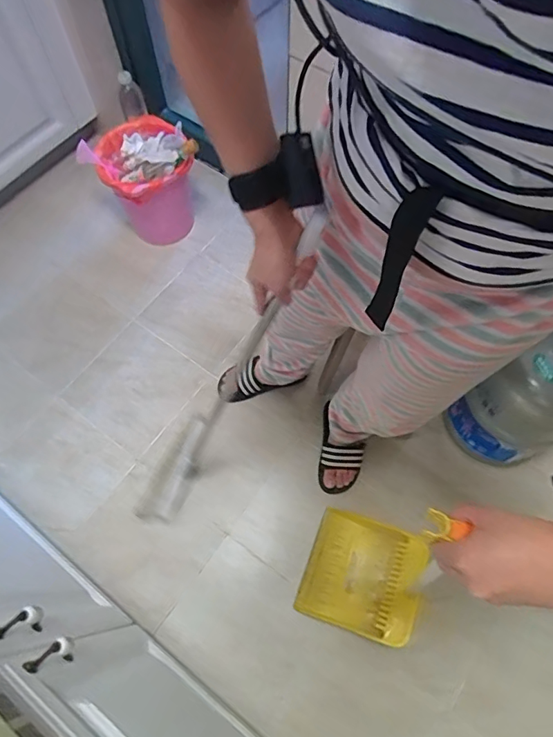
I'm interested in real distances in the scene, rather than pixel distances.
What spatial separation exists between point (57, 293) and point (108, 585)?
0.860m

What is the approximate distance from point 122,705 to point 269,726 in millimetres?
381

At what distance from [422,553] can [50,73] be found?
161.6cm

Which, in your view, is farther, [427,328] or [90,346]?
[90,346]

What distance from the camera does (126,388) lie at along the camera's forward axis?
4.265 feet

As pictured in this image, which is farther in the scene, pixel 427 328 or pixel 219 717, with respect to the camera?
pixel 219 717

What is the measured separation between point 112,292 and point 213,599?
3.013ft

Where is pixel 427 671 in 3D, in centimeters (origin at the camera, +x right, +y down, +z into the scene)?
(33.3, 66.9, 105.1)

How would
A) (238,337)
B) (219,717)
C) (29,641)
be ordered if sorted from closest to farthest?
(29,641) < (219,717) < (238,337)

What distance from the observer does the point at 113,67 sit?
1.490 m

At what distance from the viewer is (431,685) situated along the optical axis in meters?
1.034

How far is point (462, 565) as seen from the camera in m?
0.384

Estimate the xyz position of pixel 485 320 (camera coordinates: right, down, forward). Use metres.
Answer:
(0.226, -0.052, 0.516)

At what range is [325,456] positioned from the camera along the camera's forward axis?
121.5 centimetres

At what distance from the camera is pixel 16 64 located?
1375 mm

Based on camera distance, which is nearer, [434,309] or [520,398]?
[434,309]

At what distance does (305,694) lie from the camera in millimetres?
1060

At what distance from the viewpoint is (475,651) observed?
1.044 metres

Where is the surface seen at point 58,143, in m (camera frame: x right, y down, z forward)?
(-0.695, -0.717, 1.518)

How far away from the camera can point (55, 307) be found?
1436mm

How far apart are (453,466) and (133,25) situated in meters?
1.515

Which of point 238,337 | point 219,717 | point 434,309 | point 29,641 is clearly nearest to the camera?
point 434,309

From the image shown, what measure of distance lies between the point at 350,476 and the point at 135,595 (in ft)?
1.893
